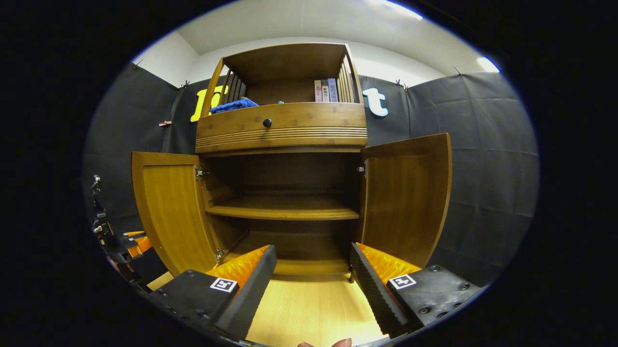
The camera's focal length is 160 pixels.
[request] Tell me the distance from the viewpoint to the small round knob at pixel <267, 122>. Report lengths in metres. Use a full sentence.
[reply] Measured from the camera, the small round knob at pixel <267, 122> is 0.393 metres away.
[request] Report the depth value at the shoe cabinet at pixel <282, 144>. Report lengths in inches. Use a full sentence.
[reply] The shoe cabinet at pixel <282, 144> is at a depth of 16.4 inches.
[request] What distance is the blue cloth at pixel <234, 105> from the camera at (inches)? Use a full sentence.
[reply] The camera sees the blue cloth at pixel <234, 105> at a depth of 17.4 inches.
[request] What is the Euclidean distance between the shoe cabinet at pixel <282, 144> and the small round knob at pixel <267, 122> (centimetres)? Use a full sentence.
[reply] The distance of the shoe cabinet at pixel <282, 144> from the small round knob at pixel <267, 122> is about 8.5 centimetres.
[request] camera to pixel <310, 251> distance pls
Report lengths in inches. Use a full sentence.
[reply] From the viewpoint of this photo, pixel <310, 251> is 26.2 inches away.
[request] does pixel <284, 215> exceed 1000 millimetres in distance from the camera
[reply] No
